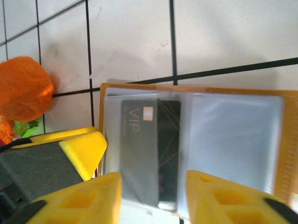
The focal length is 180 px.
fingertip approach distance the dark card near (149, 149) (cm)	6
